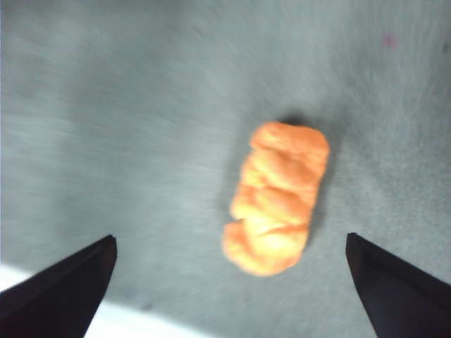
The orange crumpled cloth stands 1.8 inches high.
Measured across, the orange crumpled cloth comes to 2.1 inches.
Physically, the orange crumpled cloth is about 4.3 inches in length.
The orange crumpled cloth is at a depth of 8.4 inches.
